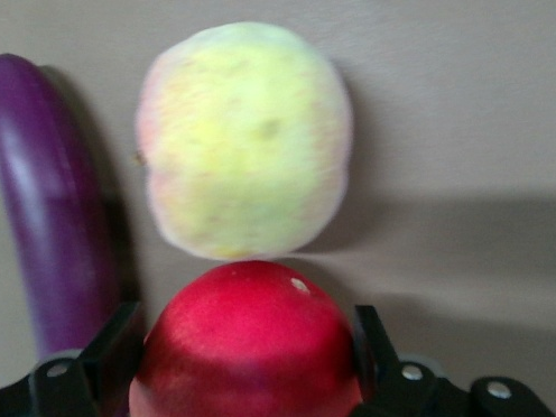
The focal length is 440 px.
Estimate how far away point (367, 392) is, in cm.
12.1
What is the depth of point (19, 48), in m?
0.227
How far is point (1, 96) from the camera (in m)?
0.191
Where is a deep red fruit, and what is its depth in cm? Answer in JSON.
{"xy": [246, 345], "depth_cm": 12.7}
